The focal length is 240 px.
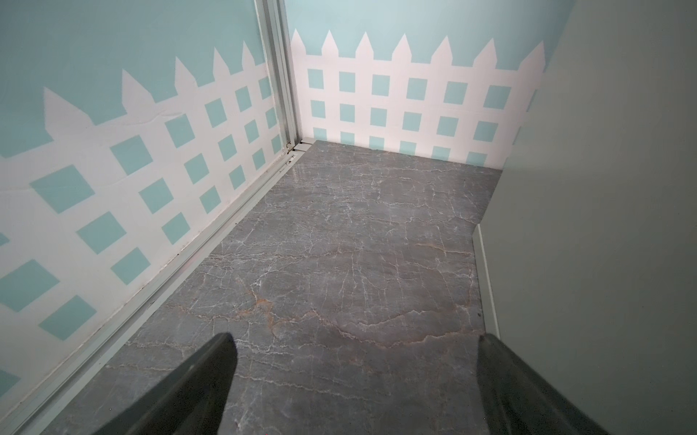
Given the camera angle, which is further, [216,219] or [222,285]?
[216,219]

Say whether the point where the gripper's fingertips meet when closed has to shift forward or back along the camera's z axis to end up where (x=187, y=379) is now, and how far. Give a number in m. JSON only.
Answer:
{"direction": "back", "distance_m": 0.022}

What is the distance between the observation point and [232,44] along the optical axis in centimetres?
34.5

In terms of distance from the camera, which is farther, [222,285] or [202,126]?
[202,126]

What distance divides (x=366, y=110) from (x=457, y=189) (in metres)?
0.210

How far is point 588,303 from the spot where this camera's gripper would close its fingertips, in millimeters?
108

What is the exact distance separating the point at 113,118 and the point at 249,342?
23.7 cm

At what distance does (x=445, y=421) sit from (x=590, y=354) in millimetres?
102

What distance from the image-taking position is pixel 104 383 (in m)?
0.178

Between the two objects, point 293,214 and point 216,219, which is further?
point 216,219

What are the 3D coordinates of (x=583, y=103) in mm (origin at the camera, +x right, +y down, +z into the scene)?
(125, -54, 132)

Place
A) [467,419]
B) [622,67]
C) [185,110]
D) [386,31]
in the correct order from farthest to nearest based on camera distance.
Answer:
[386,31]
[185,110]
[467,419]
[622,67]

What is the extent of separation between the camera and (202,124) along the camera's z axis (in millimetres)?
324

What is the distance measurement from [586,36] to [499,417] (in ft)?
0.613

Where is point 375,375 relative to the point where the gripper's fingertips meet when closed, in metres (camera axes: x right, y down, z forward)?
(0.017, 0.065, 0.087)

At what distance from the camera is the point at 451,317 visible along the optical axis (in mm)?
213

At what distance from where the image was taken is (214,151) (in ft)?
1.154

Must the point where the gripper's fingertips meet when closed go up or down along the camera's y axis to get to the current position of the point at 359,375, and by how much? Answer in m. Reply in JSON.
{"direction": "down", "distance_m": 0.065}

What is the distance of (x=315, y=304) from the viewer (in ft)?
0.730

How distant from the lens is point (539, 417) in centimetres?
6.3

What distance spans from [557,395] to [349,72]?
44.2 centimetres

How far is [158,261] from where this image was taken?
0.992ft

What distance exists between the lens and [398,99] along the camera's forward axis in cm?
41.4

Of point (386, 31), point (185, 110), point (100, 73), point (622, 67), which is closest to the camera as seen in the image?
point (622, 67)

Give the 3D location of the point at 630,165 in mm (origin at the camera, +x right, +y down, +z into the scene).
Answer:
(112, -17, 98)

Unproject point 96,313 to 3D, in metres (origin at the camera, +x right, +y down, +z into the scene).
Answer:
(-0.264, 0.099, 0.250)

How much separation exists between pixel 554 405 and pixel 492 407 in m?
0.023
